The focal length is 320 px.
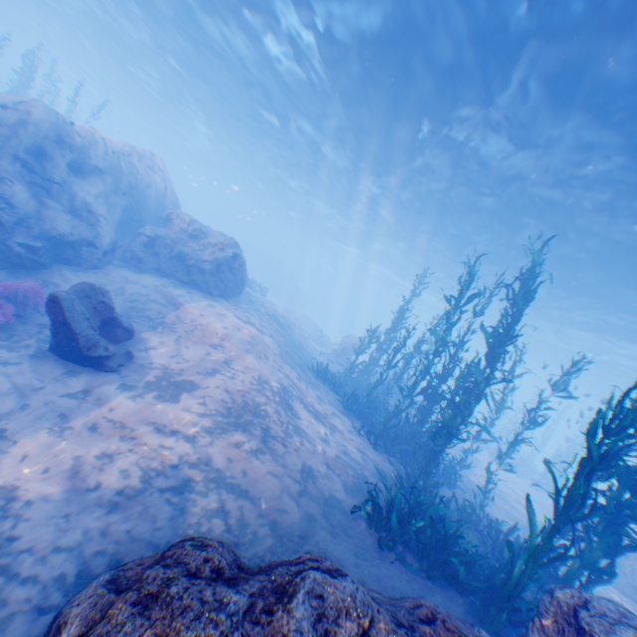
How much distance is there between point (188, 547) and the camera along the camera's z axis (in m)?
2.86

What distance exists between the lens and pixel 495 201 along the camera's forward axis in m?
16.9

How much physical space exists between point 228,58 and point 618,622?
83.8ft

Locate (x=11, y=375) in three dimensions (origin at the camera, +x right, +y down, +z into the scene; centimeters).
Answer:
(-600, 112, 622)

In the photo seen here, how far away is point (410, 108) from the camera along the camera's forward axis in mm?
14305

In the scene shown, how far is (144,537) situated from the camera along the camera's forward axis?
4.27m

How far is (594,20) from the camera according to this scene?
8031mm

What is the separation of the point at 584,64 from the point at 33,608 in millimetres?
15779

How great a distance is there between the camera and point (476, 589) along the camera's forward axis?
550 cm

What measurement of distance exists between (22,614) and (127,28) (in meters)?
32.0

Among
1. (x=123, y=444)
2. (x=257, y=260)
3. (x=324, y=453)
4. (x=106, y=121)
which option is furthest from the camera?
(x=106, y=121)

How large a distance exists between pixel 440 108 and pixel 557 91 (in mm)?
4398

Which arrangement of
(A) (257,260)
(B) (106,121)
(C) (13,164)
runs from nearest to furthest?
(C) (13,164)
(A) (257,260)
(B) (106,121)

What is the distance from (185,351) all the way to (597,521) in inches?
381

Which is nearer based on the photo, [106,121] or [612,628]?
[612,628]

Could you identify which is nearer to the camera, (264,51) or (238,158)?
(264,51)

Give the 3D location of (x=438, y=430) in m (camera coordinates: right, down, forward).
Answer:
(3.19, 2.97, 8.46)

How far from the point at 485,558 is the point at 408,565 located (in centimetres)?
221

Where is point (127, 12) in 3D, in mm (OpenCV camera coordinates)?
(-12231, -19639, 20438)

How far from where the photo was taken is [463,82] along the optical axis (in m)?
11.6

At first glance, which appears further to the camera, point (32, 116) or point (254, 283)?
point (254, 283)

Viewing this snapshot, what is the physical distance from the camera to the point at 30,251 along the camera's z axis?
9555 mm

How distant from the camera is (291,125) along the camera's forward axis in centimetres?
2198
